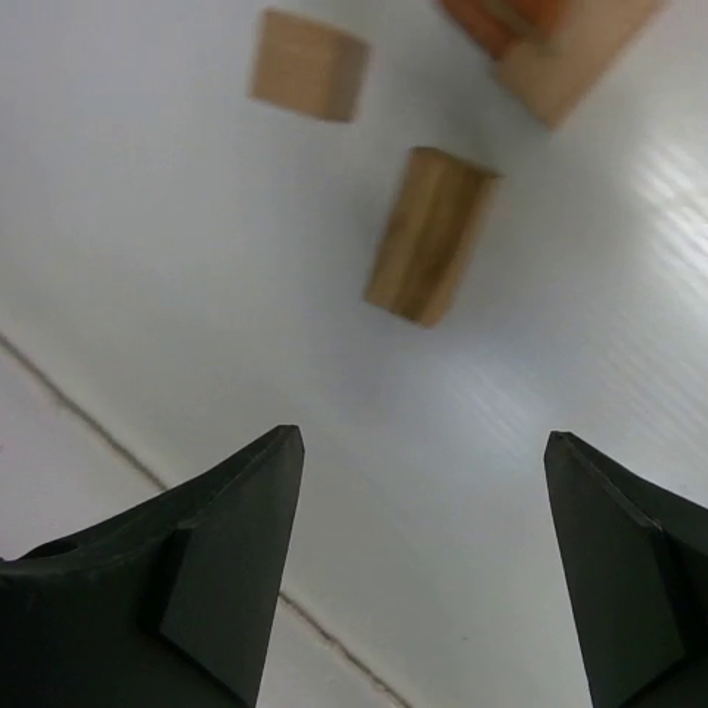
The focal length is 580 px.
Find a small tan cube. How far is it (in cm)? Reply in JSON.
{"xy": [309, 62], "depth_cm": 19.6}
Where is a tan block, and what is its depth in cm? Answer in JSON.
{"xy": [424, 254], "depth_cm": 20.8}
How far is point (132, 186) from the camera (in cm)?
26.2
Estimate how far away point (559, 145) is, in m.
0.211
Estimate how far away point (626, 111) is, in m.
0.202
